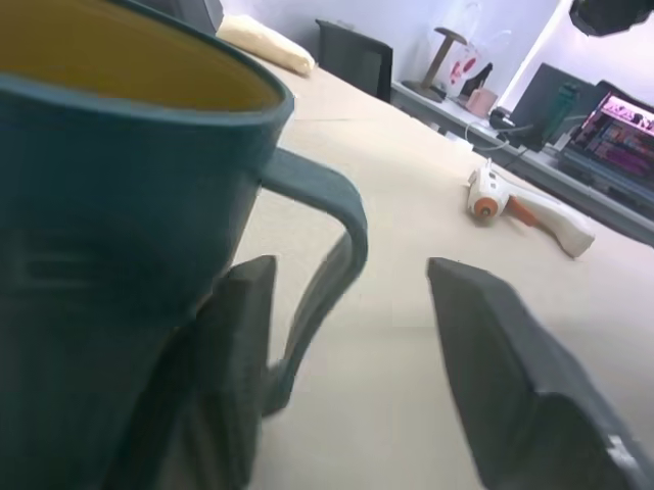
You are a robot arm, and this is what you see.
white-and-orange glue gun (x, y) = (521,202)
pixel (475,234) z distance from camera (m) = 0.350
